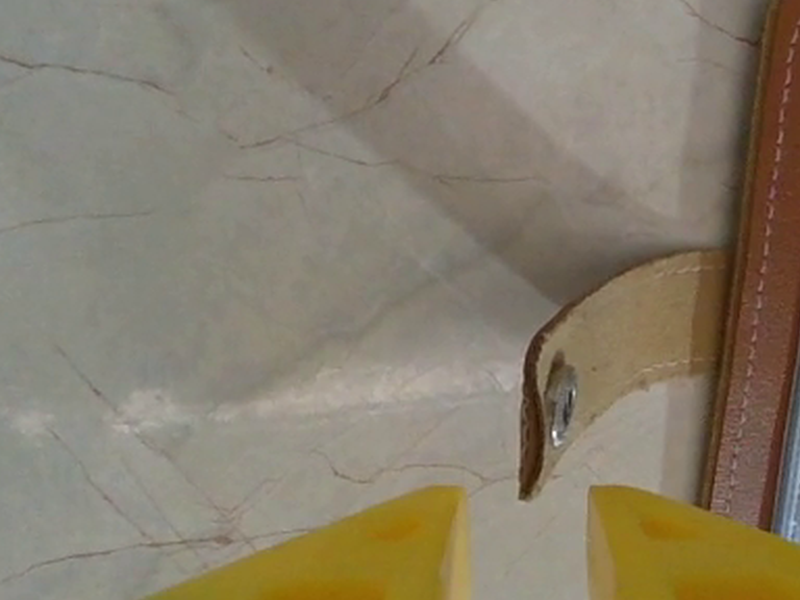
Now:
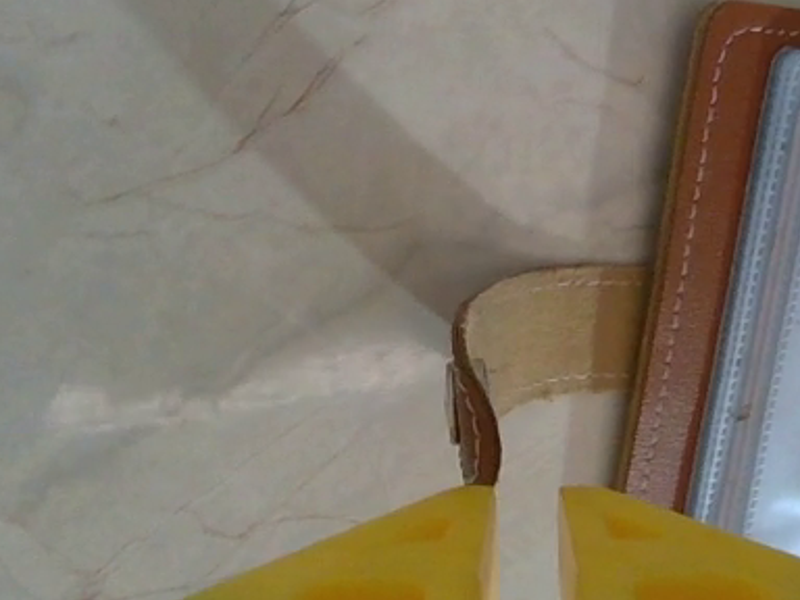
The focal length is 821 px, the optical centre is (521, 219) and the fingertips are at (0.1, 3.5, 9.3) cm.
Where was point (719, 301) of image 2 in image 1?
out of view
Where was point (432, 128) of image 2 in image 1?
[562, 81]
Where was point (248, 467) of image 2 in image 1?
[377, 414]
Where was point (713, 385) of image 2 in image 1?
out of view
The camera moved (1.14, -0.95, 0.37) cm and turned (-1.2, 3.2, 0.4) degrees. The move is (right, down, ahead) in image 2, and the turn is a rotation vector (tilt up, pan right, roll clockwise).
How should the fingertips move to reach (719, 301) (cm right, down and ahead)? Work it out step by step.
Same point in image 1: out of view, so can't triangulate
Estimated depth ≈ 13.0 cm
Right of the camera = (x − centre x) × depth ÷ focal length = (719 − 521) × 13.0 ÷ 821 = 3.1 cm
Down from the camera = (y − centre y) × depth ÷ focal length = (301 − 219) × 13.0 ÷ 821 = 1.3 cm
From the fingertips = (right, down, depth) − fingertips = (3.1, 1.3, 13.0) − (0.1, 3.5, 9.3) = (3.0, -2.2, 3.7) cm
Between the fingers? no
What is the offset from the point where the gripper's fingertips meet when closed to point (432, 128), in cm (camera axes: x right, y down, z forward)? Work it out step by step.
Same point in image 1: (562, 81)
Lens distortion: small
Without the rotation = (562, 81) rotated by (1.2, -3.2, -0.4) degrees = (515, 63)
Parallax in x = 515 − 432 = 83 px
Pixels from centre = 515 − 521 = -6 px
Depth = (focal length × move right − pixels from centre × move ahead) ÷ parallax = (821 × 1.14 − (-6) × 0.37) ÷ 83 = (935.94 − (-2.22)) ÷ 83 = 938.16 ÷ 83 = 11.3 cm
Right of the camera = (x − centre x) × depth ÷ focal length = (432 − 521) × 11.3 ÷ 821 = -1.2 cm
Down from the camera = (y − centre y) × depth ÷ focal length = (128 − 219) × 11.3 ÷ 821 = -1.3 cm
From the fingertips = (right, down, depth) − fingertips = (-1.2, -1.3, 11.3) − (0.1, 3.5, 9.3) = (-1.3, -4.8, 2.0) cm
Between the fingers? no
